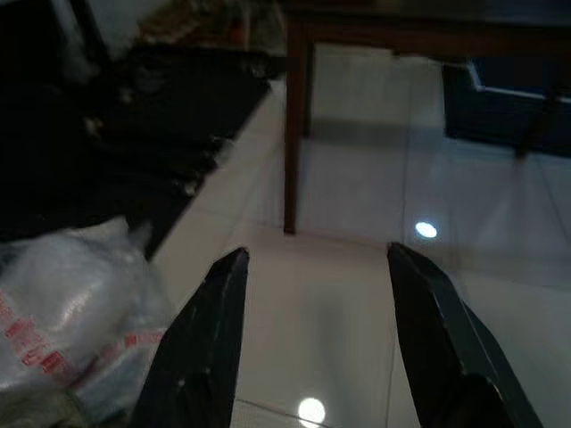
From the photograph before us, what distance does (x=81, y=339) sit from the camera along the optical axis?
2.309 feet

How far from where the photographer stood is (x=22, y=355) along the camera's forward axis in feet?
2.197

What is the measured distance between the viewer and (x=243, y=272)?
4.15 inches

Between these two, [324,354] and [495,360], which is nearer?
[495,360]

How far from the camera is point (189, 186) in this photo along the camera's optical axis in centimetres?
120.6

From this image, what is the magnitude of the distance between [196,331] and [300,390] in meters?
0.823

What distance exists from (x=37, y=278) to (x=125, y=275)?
0.164 meters

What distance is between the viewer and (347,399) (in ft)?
2.618

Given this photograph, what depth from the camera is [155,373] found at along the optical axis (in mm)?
69

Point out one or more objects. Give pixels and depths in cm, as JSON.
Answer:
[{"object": "white plastic bag", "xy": [62, 313], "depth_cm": 69.3}]

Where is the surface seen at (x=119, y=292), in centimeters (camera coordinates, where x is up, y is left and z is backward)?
(-17.0, 36.4, -78.6)

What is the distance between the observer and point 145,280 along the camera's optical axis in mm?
952

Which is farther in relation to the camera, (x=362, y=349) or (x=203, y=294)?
(x=362, y=349)

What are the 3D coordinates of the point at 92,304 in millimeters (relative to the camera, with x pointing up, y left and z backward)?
(-178, 388, -718)

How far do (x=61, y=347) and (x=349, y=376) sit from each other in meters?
0.596

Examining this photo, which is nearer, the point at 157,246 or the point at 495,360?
the point at 495,360

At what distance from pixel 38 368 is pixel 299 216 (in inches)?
30.23

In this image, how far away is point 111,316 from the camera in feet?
2.500
